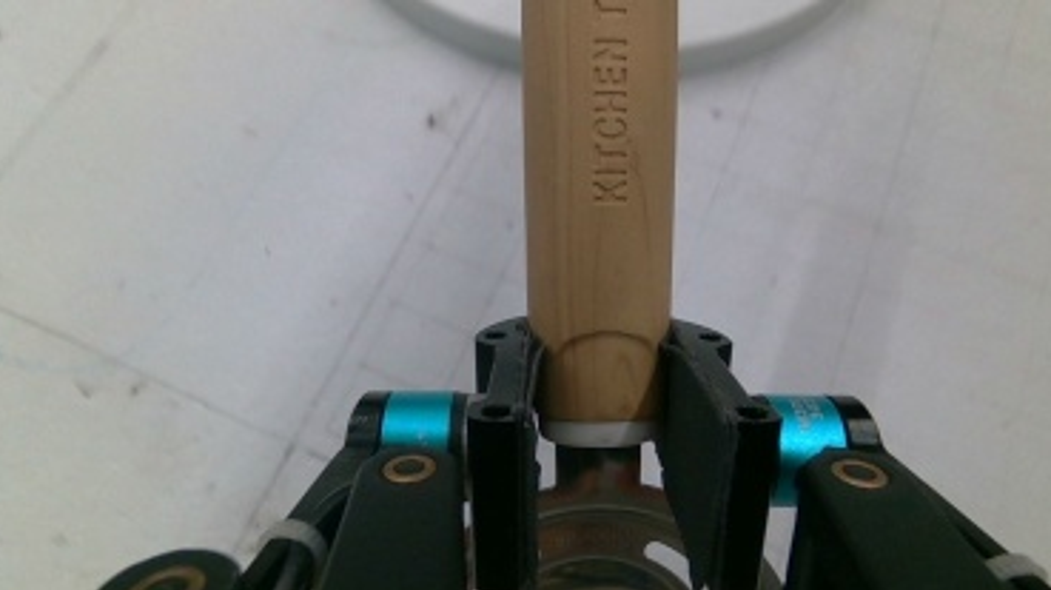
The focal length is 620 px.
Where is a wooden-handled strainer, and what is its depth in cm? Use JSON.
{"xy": [596, 186], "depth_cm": 9.2}
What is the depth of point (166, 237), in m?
0.18
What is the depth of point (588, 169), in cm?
9.2
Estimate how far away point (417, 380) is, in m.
0.17
